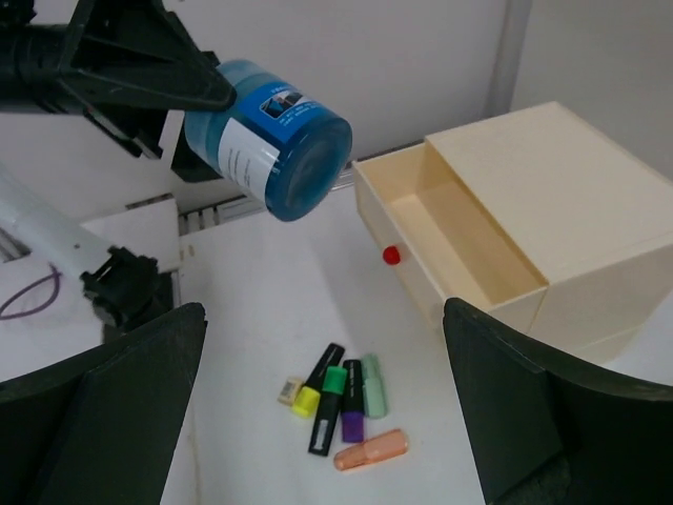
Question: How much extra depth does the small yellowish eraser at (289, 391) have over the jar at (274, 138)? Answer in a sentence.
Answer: The distance from the camera to the small yellowish eraser at (289, 391) minus the distance to the jar at (274, 138) comes out to 0.323 m.

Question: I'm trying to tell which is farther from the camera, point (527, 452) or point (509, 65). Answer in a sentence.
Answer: Checking point (527, 452) against point (509, 65), the farther from the camera turns out to be point (509, 65).

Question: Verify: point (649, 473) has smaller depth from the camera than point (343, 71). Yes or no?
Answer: yes

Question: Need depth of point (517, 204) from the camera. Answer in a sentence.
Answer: The depth of point (517, 204) is 0.382 m.

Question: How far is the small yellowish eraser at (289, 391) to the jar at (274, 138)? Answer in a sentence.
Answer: The estimated distance from the jar at (274, 138) to the small yellowish eraser at (289, 391) is 0.398 m.

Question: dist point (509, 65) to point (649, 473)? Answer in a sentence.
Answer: From point (509, 65) to point (649, 473) it is 0.960 m.

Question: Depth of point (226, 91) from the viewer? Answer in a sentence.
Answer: From where the picture was taken, point (226, 91) is about 0.206 m away.

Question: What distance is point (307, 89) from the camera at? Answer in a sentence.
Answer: The distance between the lens and point (307, 89) is 0.788 m.

